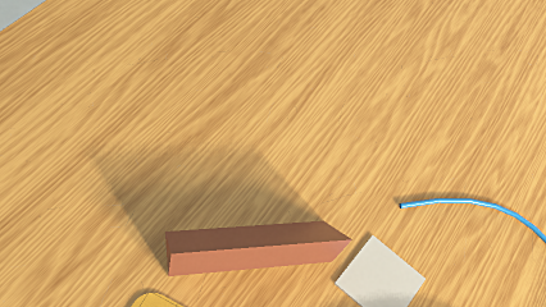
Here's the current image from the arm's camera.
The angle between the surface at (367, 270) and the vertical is 90°.
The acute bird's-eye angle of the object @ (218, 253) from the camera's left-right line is 9°.
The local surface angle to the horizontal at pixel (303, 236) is 54°.
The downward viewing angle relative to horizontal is 58°.
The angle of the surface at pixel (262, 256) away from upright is 0°.
